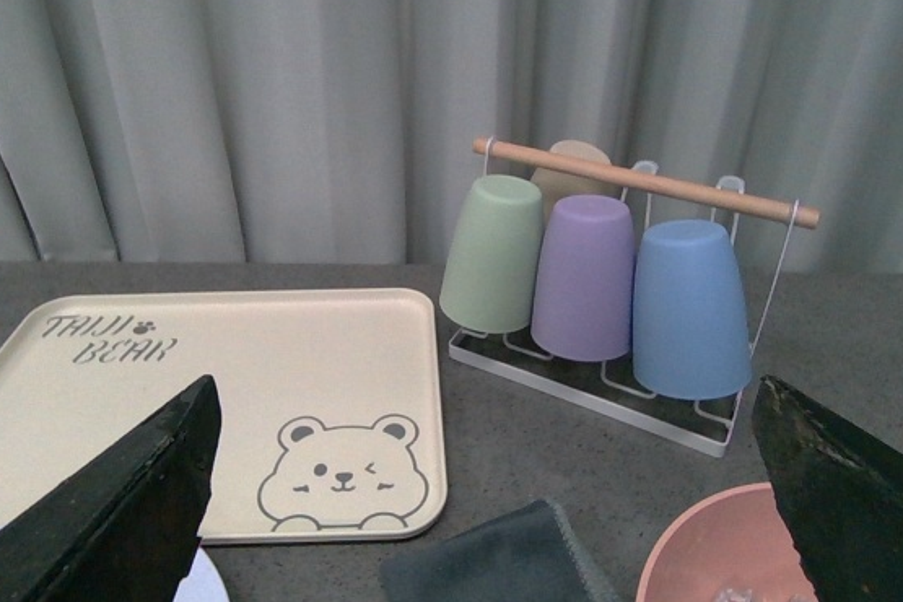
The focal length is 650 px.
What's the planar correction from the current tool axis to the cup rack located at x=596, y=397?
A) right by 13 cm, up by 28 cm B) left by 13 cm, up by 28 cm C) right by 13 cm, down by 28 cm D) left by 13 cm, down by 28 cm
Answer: C
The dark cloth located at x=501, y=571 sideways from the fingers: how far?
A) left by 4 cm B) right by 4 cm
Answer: B
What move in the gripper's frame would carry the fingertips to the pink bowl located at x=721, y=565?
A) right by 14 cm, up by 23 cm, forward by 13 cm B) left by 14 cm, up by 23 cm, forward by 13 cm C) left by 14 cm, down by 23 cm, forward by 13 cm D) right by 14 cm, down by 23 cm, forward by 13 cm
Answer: D
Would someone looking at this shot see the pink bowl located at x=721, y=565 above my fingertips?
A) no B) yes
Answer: A
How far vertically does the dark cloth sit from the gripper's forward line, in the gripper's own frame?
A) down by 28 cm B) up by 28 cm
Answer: A
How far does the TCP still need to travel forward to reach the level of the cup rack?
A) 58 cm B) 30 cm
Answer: B
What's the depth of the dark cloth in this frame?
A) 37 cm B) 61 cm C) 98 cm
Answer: A
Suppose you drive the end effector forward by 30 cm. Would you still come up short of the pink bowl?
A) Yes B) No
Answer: B
